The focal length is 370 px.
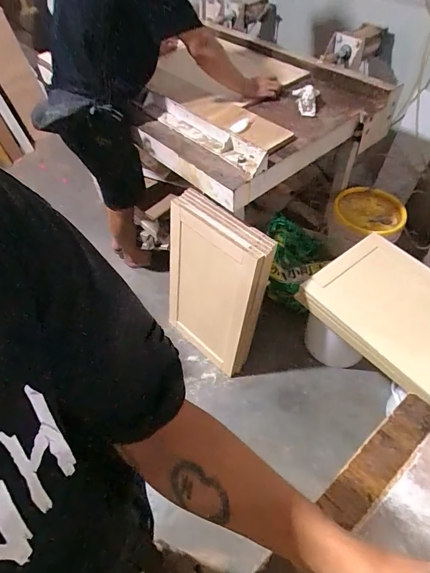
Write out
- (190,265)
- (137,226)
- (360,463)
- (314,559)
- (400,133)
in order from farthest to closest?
(137,226)
(400,133)
(190,265)
(360,463)
(314,559)

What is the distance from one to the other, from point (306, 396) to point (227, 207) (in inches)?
32.89

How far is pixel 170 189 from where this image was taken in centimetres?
193.9

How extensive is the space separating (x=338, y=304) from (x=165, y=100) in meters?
0.888

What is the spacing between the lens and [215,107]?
48.45 inches

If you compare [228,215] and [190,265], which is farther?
[190,265]

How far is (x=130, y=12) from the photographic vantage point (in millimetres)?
1111

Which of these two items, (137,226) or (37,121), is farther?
(137,226)

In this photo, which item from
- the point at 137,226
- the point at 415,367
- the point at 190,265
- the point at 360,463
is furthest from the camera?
the point at 137,226

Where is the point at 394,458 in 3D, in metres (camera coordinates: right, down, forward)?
(0.266, 0.255, 0.552)

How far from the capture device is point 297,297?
1.311 m

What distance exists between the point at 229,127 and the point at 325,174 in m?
0.590

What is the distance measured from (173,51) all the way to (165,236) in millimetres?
785

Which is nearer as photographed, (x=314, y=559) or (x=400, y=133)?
(x=314, y=559)

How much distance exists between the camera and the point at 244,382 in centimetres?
157.7

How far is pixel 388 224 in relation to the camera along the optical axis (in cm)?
147.9

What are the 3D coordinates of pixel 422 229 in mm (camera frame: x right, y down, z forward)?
(1030, -283, 1820)

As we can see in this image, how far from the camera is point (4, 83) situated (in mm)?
2198

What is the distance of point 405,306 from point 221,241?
0.600 metres

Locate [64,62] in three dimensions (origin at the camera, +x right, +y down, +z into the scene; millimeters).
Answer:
(-483, -719, 1172)

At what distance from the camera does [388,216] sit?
4.893 ft

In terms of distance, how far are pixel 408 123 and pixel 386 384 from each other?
1.191m

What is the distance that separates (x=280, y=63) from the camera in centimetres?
134.1
